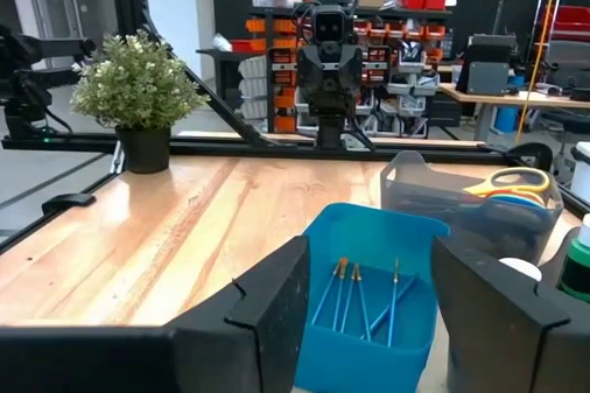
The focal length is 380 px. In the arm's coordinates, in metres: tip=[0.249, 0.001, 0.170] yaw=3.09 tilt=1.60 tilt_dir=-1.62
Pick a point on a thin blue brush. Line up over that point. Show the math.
Thin blue brush: at (335, 272)
Where the gripper would land: below the picture
Offset right in the picture ≈ -0.002 m
Offset up in the picture ≈ 0.252 m
Picture right, in the arm's axes = (cos(yaw), sin(yaw)) = (cos(3.09), sin(3.09)) = (-0.999, 0.052)
Picture up, in the arm's axes = (-sin(yaw), cos(yaw)) = (-0.052, -0.999)
Move = offset right * picture right + offset up * picture up = -0.002 * (-0.999, 0.052) + 0.252 * (-0.052, -0.999) = (-0.011, -0.252) m
New position = tip + move = (0.249, 0.001) + (-0.011, -0.252) = (0.238, -0.251) m
Length of the move = sqrt((-0.011)^2 + (-0.252)^2) = 0.252 m
Already lined up (within 0.02 m)? 0.252 >= 0.02, so no
